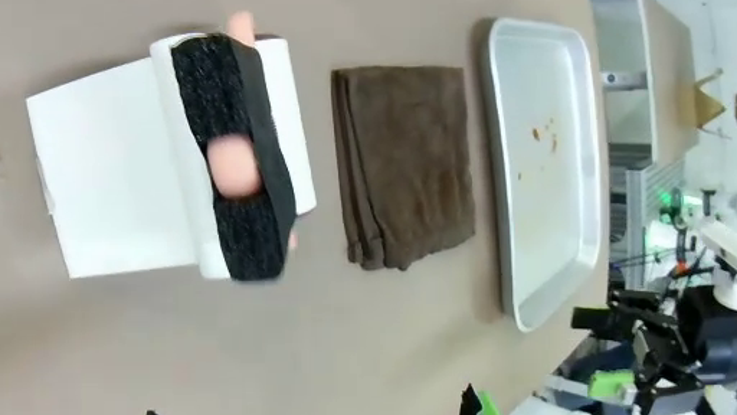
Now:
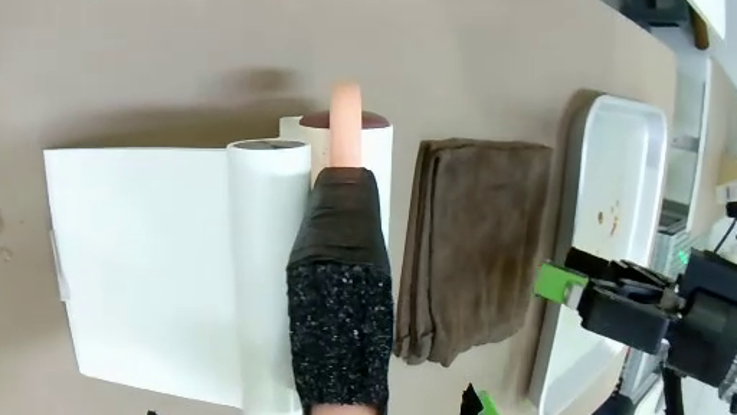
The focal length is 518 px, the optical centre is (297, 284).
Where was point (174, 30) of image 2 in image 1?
[111, 4]
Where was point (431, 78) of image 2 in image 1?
[329, 19]
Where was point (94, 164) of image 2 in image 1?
[62, 97]
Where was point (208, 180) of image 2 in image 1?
[143, 80]
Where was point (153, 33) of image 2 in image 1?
[95, 8]
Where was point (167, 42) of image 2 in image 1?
[107, 13]
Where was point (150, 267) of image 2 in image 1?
[112, 160]
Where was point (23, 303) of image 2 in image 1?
[19, 220]
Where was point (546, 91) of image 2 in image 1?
[445, 21]
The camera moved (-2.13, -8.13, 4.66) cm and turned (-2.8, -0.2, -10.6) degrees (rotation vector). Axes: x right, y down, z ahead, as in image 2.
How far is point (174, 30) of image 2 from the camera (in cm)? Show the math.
In image 1: (111, 4)
Lens distortion: too large to triangulate
Estimated depth ≈ 20.4 cm
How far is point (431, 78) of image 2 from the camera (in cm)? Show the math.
In image 1: (329, 19)
Lens distortion: too large to triangulate
Estimated depth ≈ 30.6 cm
